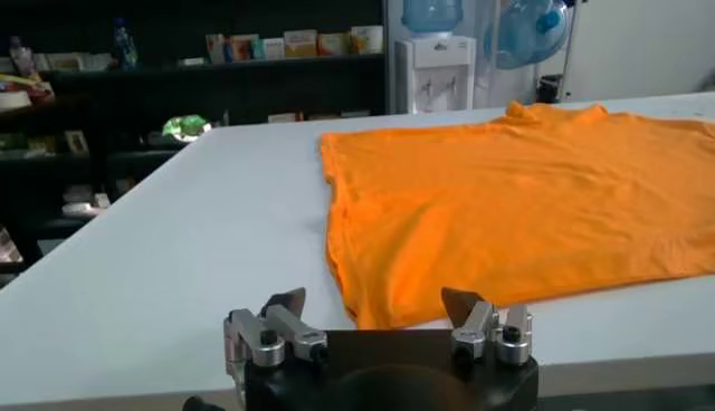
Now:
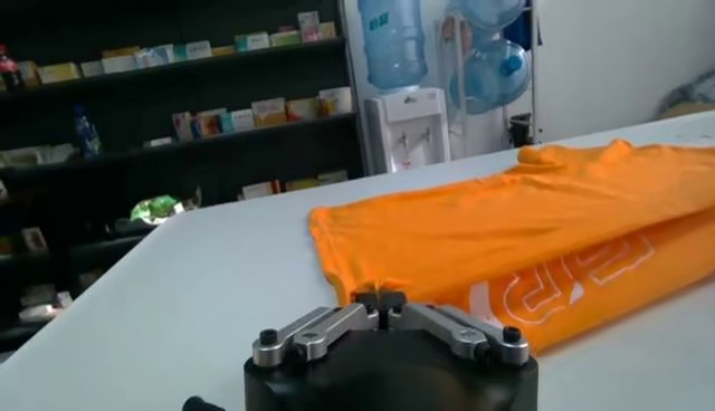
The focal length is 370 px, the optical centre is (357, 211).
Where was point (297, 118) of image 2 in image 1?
[327, 53]
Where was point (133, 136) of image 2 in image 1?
[168, 53]
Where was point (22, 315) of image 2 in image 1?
[65, 209]
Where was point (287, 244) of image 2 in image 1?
[304, 160]
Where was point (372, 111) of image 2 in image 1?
[401, 54]
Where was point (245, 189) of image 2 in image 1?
[270, 117]
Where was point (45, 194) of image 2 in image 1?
[87, 100]
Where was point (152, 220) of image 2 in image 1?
[182, 137]
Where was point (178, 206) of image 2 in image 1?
[206, 126]
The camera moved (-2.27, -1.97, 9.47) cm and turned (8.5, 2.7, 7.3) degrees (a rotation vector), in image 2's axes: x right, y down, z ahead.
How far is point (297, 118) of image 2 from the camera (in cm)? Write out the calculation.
Same point in image 1: (327, 53)
Lens distortion: small
Corrected for the turn = (327, 53) rotated by (-8.5, -2.7, -7.3) degrees = (296, 119)
Shift in x = 296 - 297 = -1 px, too small to triangulate
Depth ≈ 171.6 cm
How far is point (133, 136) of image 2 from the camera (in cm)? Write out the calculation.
Same point in image 1: (168, 53)
Lens distortion: small
Corrected for the turn = (168, 53) rotated by (-8.5, -2.7, -7.3) degrees = (140, 136)
Shift in x = 140 - 133 = 7 px, too small to triangulate
Depth ≈ 174.5 cm
